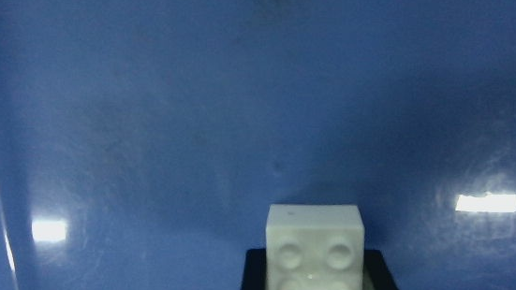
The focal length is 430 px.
How far laterally do the gripper fingers have to travel to be aligned with the block seen at (314, 241)? In cm, please.
Answer:
Left 0.3 centimetres
Say the depth of the block seen at (314, 241). In cm, please.
Answer:
Roughly 13.8 centimetres
